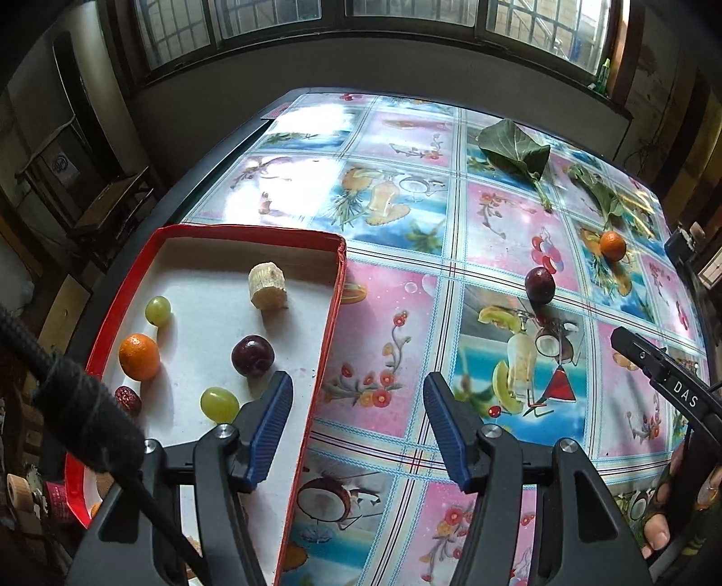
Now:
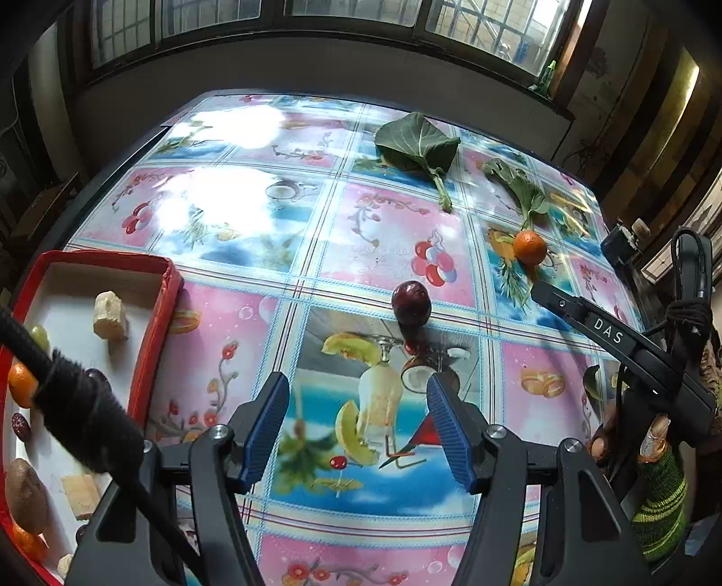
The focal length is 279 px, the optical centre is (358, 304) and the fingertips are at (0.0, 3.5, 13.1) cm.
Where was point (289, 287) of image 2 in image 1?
[444, 267]
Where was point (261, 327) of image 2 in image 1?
[426, 300]
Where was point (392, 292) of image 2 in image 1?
[524, 276]
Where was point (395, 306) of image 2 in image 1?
[528, 287]
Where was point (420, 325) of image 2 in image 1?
[545, 303]
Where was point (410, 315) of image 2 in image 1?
[542, 294]
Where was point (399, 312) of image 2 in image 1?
[531, 292]
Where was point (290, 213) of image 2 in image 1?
[428, 205]
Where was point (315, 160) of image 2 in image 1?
[433, 160]
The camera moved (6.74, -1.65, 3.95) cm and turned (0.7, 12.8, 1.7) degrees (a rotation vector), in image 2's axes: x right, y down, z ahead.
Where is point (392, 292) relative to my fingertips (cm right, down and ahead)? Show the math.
Same point in image 1: (524, 276)
Lens distortion: too large to triangulate
Depth ~ 20.1 cm
Right of the camera = (x - centre x) * depth / focal length = (392 - 358) * 20.1 / 279 = 2.4 cm
Down from the camera = (y - centre y) * depth / focal length = (292 - 304) * 20.1 / 279 = -0.9 cm
From the fingertips = (right, down, depth) - fingertips = (2.4, -0.9, 20.1) - (0.0, 3.5, 13.1) = (2.4, -4.4, 7.0) cm
Between the fingers? no
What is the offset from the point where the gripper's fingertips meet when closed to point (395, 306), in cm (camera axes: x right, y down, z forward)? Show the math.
Same point in image 1: (528, 287)
Lens distortion: too large to triangulate
Depth ~ 18.0 cm
Right of the camera = (x - centre x) * depth / focal length = (395 - 358) * 18.0 / 279 = 2.4 cm
Down from the camera = (y - centre y) * depth / focal length = (306 - 304) * 18.0 / 279 = 0.1 cm
From the fingertips = (right, down, depth) - fingertips = (2.4, 0.1, 18.0) - (0.0, 3.5, 13.1) = (2.4, -3.4, 4.9) cm
Between the fingers? no
